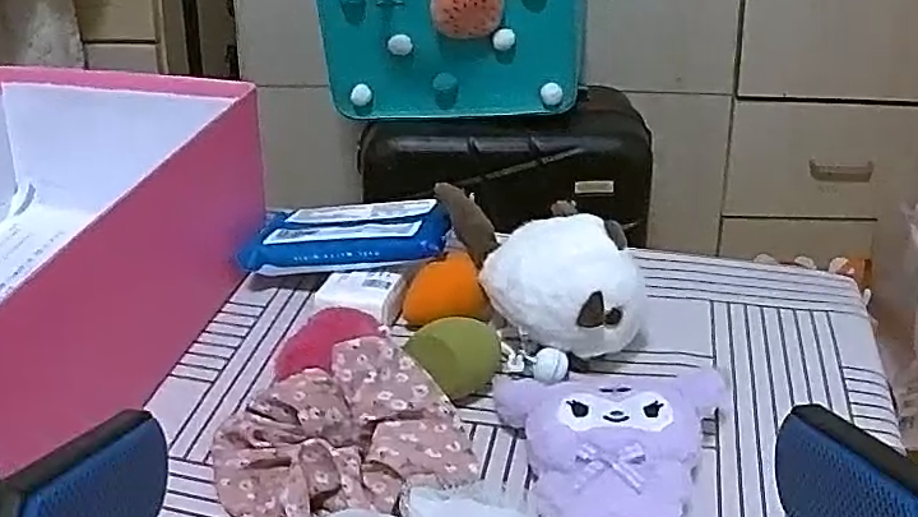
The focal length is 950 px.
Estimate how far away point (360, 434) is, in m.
0.380
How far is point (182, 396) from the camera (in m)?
0.448
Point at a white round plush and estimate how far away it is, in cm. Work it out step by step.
Pixel: (568, 284)
Opposite edges: (533, 221), (601, 357)
Apparent size = sqrt((601 - 533)**2 + (357 - 221)**2) = 152 px
Actual size ~ 7.5 cm
Distance from the camera = focal length * actual size / apparent size = 950 * 7.5 / 152 = 46.9 cm
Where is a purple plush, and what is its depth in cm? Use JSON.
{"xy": [610, 455], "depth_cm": 36.7}
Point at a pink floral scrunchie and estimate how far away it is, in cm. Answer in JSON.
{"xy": [341, 451], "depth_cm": 37.2}
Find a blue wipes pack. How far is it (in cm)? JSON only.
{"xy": [341, 238], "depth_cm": 51.8}
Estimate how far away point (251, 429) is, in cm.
38.9
